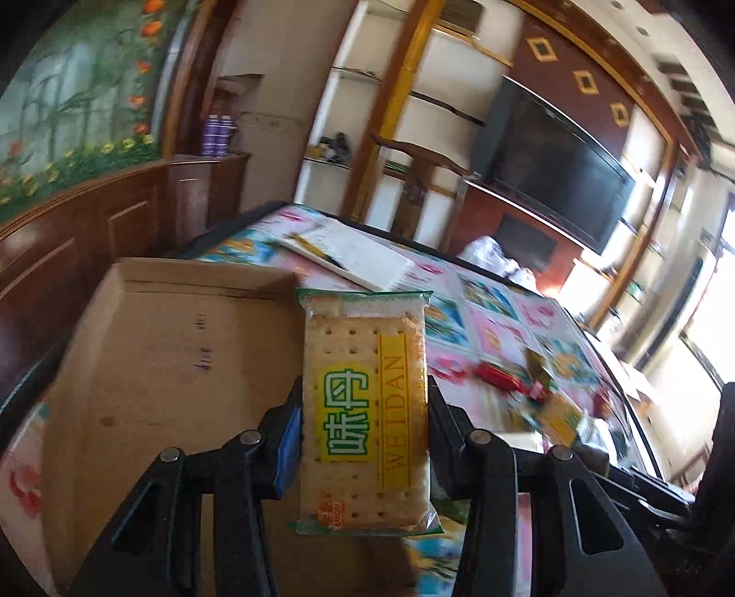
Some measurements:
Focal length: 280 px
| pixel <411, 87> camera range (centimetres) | 113.2 |
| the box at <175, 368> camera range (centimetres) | 18.5 |
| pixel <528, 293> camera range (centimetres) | 63.1 |
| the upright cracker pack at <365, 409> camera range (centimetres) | 10.0 |
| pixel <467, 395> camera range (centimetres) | 27.9 |
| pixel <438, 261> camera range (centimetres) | 60.1 |
